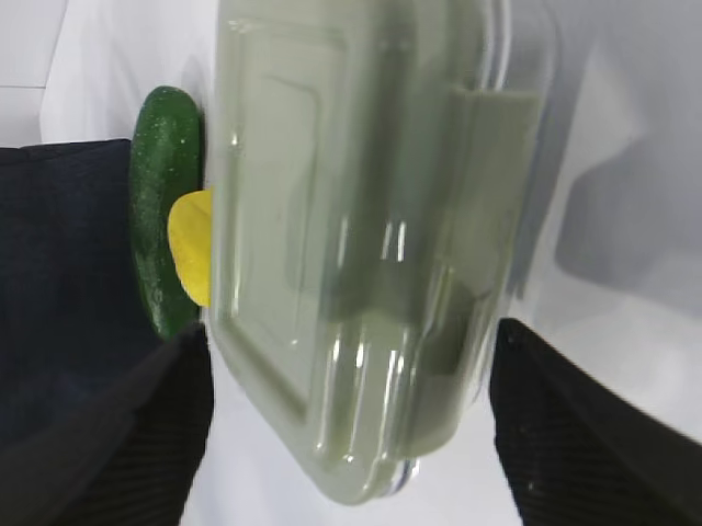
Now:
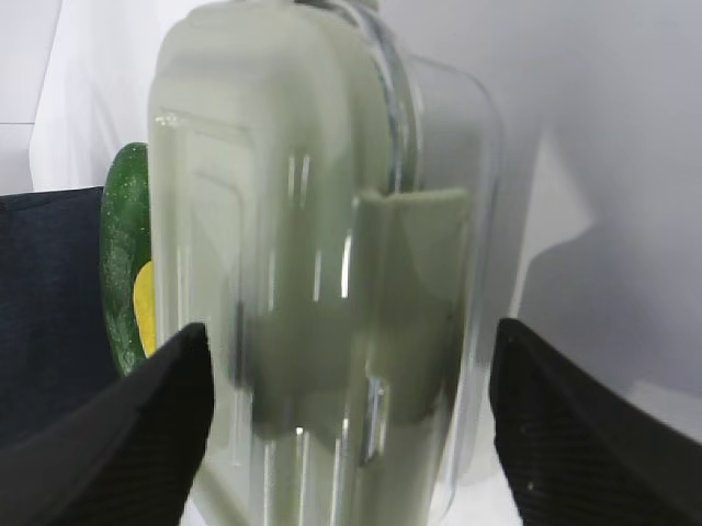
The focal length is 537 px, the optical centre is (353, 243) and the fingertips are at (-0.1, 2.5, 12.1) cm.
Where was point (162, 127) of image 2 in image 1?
[234, 32]
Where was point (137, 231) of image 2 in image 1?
[166, 172]
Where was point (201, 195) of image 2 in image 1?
[273, 99]
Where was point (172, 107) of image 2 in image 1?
[247, 13]
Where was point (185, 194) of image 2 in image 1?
[255, 99]
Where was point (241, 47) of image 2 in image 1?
out of view
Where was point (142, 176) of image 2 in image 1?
[172, 117]
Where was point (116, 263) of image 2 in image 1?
[146, 203]
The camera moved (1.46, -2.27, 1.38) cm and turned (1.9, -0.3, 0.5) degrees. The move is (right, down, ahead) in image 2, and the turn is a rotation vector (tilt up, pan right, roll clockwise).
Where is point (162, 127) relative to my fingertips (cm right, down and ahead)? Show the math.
In image 1: (234, 32)
Lens distortion: small
Without the rotation = (234, 32) rotated by (-1.9, 0.3, -0.5) degrees = (237, 54)
Shift in x = 237 - 162 = 75 px
Pixels from centre = 237 - 353 = -116 px
Depth = (focal length × move right - pixels from centre × move ahead) / shift = (537 × 1.46 - (-116) × 1.38) / 75 = (784.02 - (-160.08)) / 75 = 944.1 / 75 = 12.6 cm
Right of the camera = (x - centre x) × depth / focal length = (162 - 353) × 12.6 / 537 = -4.5 cm
Down from the camera = (y - centre y) × depth / focal length = (127 - 243) × 12.6 / 537 = -2.7 cm
Offset = (right, down, depth) - fingertips = (-4.5, -2.7, 12.6) - (-0.1, 2.5, 12.1) = (-4.4, -5.2, 0.5) cm
Between the fingers? no
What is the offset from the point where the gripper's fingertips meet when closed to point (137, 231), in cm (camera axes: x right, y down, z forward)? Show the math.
In image 1: (166, 172)
Lens distortion: small
Without the rotation = (166, 172) rotated by (-1.9, 0.3, -0.5) degrees = (169, 192)
Shift in y = 192 - 231 = -39 px
Pixels from centre = 192 - 243 = -51 px
Depth = (focal length × move down - pixels from centre × move ahead) / shift = (537 × (-2.27) - (-51) × 1.38) / (-39) = (-1218.99 - (-70.38)) / (-39) = -1148.61 / (-39) = 29.5 cm
Right of the camera = (x - centre x) × depth / focal length = (137 - 353) × 29.5 / 537 = -11.9 cm
Down from the camera = (y - centre y) × depth / focal length = (231 - 243) × 29.5 / 537 = -0.7 cm
Offset = (right, down, depth) - fingertips = (-11.9, -0.7, 29.5) - (-0.1, 2.5, 12.1) = (-11.8, -3.2, 17.4) cm
Between the fingers? no
